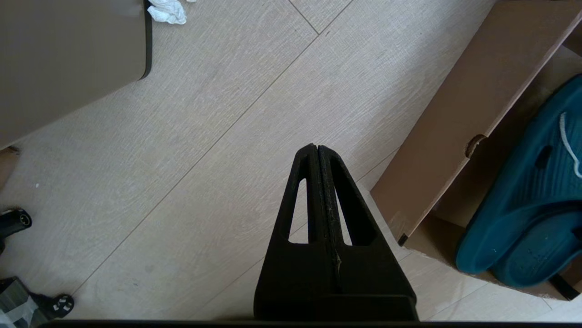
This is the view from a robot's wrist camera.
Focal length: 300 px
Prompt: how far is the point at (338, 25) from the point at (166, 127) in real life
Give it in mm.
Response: The distance is about 287 millimetres.

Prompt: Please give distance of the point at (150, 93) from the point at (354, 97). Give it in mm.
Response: Approximately 297 millimetres.

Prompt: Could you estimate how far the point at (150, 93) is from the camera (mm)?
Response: Close to 420 millimetres.

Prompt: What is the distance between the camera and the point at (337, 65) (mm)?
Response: 426 millimetres or so.

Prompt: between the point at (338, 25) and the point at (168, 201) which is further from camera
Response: The point at (168, 201) is more distant.

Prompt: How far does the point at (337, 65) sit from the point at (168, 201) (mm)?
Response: ~351 millimetres

